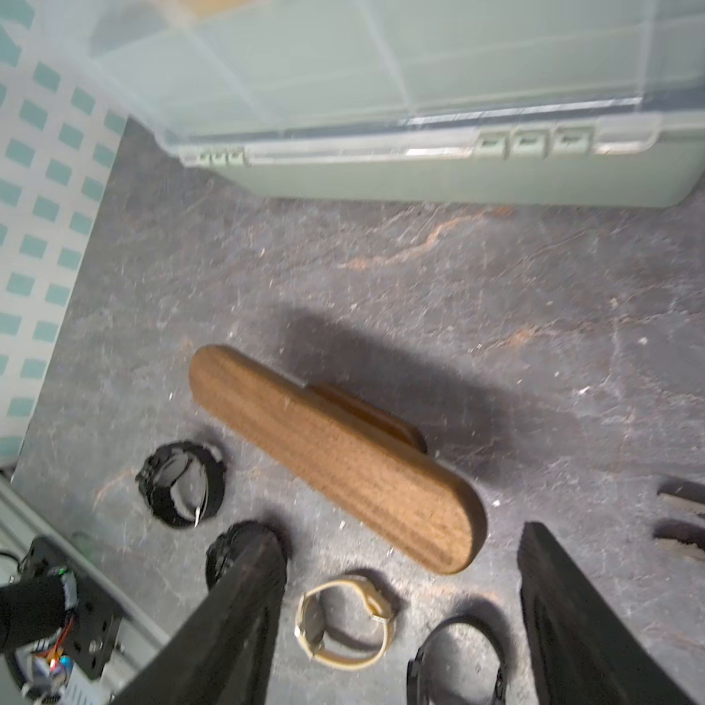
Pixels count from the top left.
**Question:** Quick check: width of the black-strapped watch at pixel column 177, row 456?
**Answer:** ~0.084 meters

**Question:** Need the farther of the black-strapped watch at pixel column 177, row 456 and the cream watch at pixel column 310, row 613 from the camera.
**Answer:** The black-strapped watch

